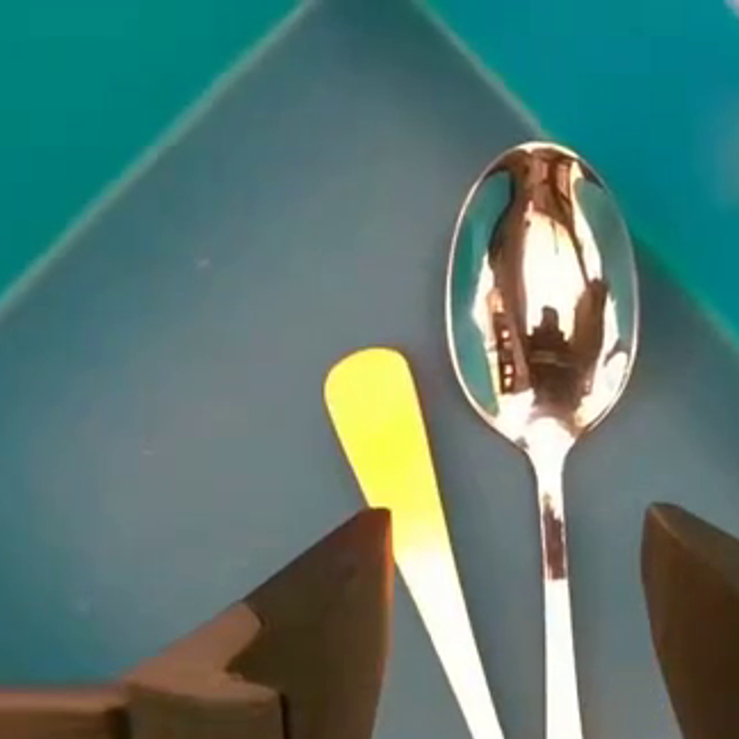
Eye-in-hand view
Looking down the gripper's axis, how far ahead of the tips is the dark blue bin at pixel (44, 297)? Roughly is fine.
0.06 m.
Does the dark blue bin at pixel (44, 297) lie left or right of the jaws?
From what I can see, left.
